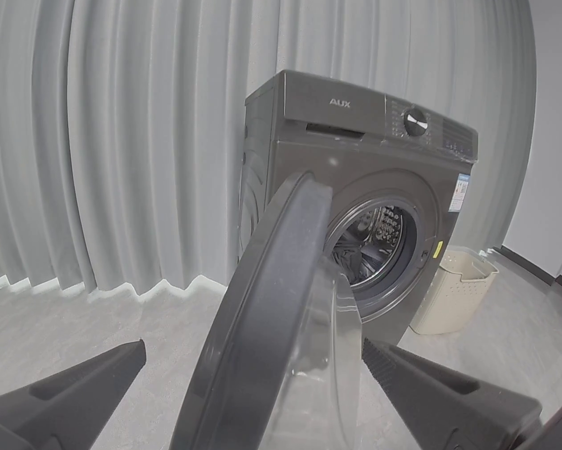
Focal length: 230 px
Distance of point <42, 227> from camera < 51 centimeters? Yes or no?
No
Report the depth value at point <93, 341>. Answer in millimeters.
635 millimeters
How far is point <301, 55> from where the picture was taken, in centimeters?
80.5 centimeters
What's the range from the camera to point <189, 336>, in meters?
0.782 meters
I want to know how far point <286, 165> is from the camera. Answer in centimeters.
40.8 centimeters
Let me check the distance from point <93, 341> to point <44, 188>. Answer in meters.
0.636 meters
